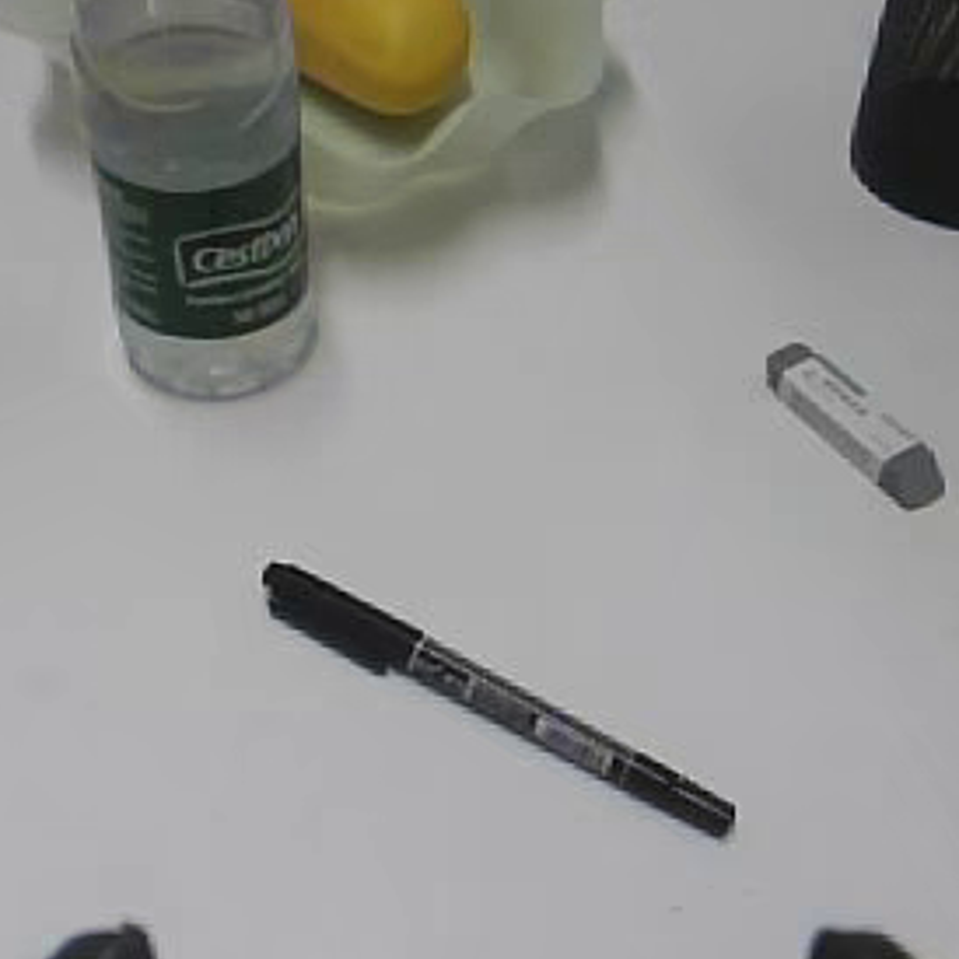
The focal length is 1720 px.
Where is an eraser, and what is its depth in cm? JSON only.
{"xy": [810, 383], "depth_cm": 51.2}
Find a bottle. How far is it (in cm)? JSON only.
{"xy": [190, 92], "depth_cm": 43.9}
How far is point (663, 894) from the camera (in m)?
0.41
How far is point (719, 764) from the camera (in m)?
0.43
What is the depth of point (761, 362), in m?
0.53
